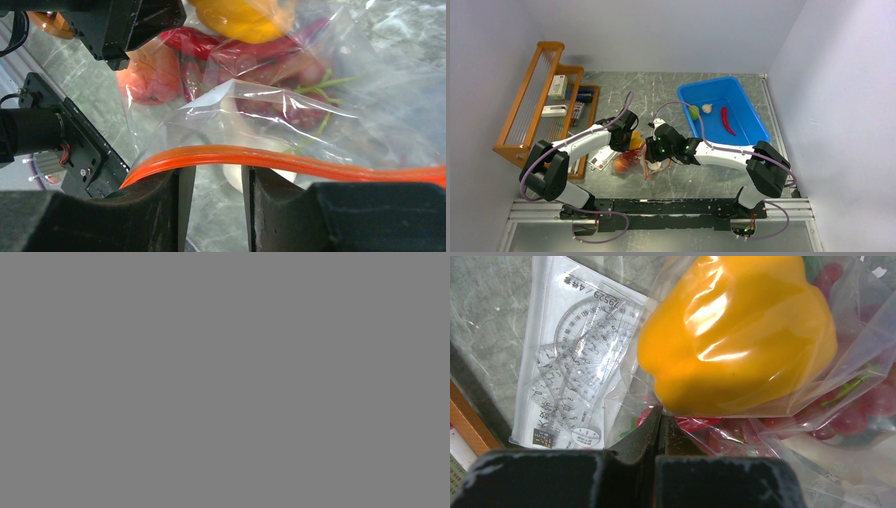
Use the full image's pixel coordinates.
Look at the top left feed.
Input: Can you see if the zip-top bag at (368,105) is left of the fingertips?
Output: Nope.
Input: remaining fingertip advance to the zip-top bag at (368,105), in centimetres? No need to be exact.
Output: Projected onto the approach axis, the distance from the fingertips to the zip-top bag at (368,105) comes to 5 cm.
